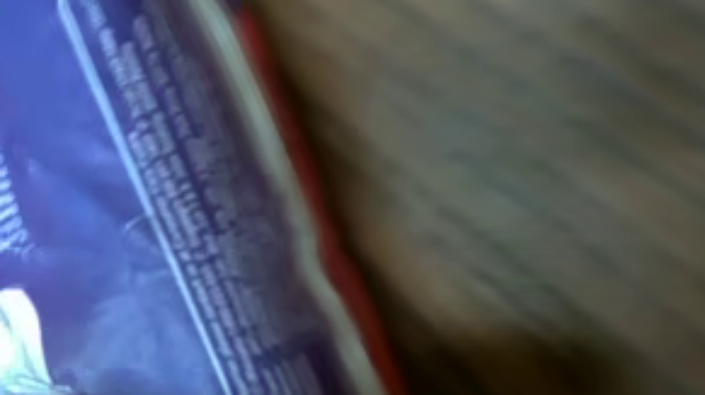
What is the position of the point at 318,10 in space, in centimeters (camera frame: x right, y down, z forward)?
(-0.7, -3.5, 14.6)

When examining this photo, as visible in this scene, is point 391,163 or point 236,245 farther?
point 391,163

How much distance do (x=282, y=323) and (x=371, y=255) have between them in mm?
44

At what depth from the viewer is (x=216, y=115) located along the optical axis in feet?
0.359

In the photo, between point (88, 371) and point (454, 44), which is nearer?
point (88, 371)

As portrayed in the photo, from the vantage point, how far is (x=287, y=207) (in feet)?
0.380

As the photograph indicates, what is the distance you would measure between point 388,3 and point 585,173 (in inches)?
1.76

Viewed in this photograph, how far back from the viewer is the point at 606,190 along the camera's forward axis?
0.132 meters

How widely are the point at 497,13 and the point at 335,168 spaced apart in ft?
0.130

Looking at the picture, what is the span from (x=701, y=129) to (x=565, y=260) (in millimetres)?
29

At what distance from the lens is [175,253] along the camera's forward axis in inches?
3.87

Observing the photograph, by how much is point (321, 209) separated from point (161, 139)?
0.135 ft

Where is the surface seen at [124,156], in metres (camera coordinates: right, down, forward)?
(-0.030, -0.005, 0.099)

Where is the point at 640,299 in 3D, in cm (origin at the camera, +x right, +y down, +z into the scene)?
(4.6, 1.6, 13.2)

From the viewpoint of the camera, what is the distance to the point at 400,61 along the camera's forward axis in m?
0.141

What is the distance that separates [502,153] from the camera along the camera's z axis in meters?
0.137

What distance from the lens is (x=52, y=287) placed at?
9.9 cm

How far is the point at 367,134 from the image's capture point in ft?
0.475

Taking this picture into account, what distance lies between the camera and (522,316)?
0.139 meters

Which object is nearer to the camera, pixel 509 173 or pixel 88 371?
pixel 88 371
